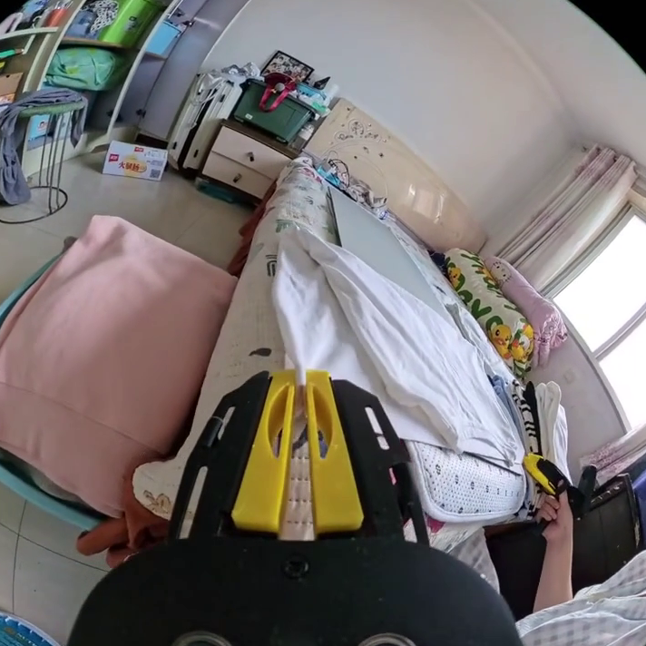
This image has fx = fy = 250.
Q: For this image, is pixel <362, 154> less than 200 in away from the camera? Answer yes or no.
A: Yes
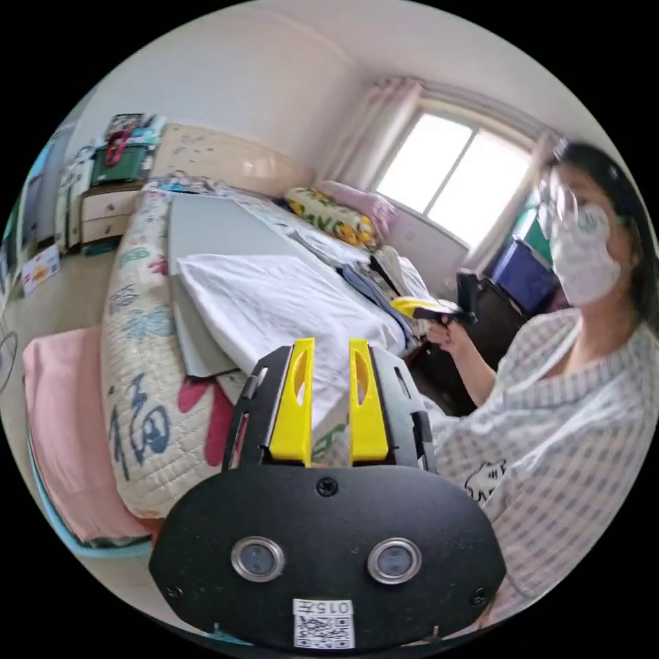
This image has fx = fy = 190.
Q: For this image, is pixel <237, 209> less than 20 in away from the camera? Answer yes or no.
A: No
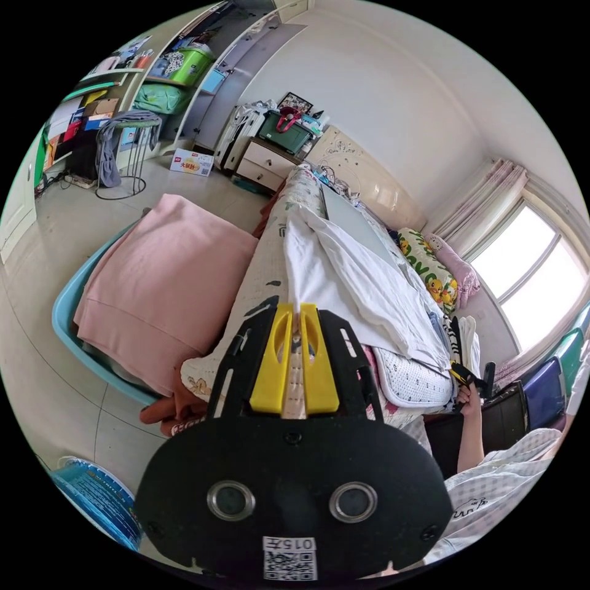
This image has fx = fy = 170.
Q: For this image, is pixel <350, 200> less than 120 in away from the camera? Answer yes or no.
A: Yes
